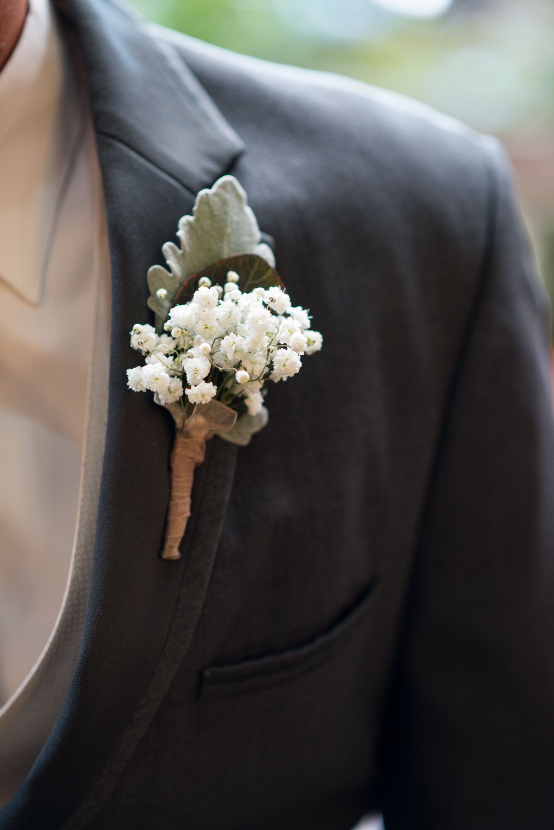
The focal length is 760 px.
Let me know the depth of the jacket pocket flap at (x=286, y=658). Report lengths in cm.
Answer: 30.1 centimetres
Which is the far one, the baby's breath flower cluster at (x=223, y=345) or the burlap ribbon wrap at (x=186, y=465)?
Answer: The burlap ribbon wrap
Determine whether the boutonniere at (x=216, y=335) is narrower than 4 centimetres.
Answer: No
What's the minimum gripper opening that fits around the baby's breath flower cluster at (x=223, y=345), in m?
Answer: 0.053 metres
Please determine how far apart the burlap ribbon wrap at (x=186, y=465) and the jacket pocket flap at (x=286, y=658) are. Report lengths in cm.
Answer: 9.8 centimetres
